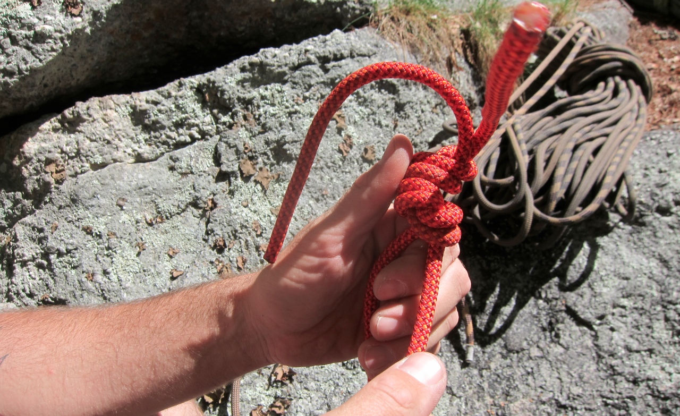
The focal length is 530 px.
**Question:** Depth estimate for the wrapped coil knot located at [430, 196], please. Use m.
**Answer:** 0.34 meters

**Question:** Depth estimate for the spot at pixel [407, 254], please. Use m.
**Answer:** 0.38 meters

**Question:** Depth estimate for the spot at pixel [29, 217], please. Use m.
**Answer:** 0.47 meters

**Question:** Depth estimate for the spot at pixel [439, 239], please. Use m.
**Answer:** 0.35 meters

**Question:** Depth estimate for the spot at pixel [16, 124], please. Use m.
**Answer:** 0.49 meters

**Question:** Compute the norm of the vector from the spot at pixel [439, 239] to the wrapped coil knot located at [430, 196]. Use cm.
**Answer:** 3 centimeters

